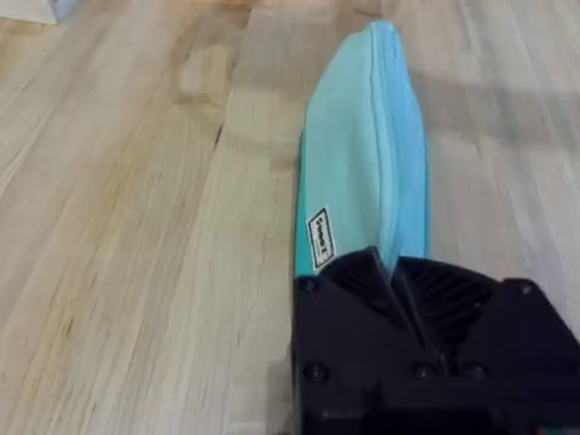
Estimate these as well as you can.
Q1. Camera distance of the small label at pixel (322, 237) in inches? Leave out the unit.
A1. 9

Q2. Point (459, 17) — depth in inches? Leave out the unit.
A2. 19

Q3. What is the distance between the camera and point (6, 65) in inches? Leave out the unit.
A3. 15

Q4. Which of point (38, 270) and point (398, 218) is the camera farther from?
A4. point (38, 270)

